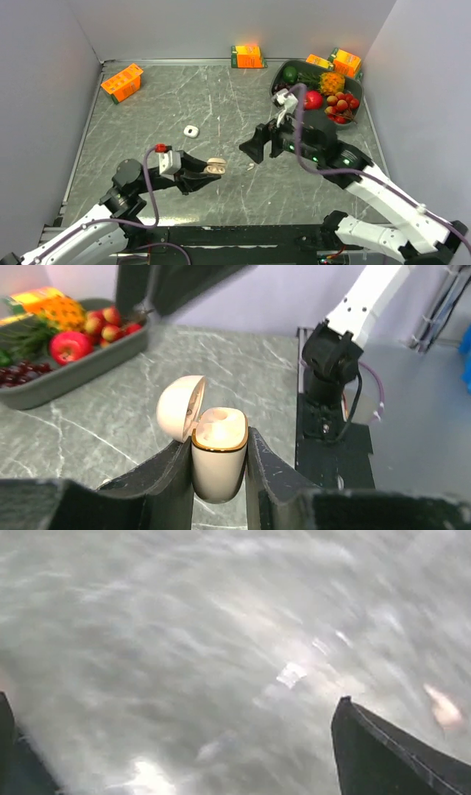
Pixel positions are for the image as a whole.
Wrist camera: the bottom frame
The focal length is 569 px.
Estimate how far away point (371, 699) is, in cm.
41.7
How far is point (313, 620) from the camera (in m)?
0.45
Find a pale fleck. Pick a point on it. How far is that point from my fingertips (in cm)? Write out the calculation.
Where the fingertips would meet: at (170, 713), depth: about 14.9 cm
Pale fleck: at (444, 709), depth: about 39.5 cm
Ahead = object depth - fingertip depth = 39.5 - 14.9 = 24.6 cm
Right of the fingertips: about 18.3 cm
Down from the fingertips: about 2.8 cm
Straight-line distance = sqrt(ahead^2 + right^2 + down^2) = sqrt(24.6^2 + 18.3^2 + 2.8^2) = 30.8 cm
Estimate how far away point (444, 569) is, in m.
0.43
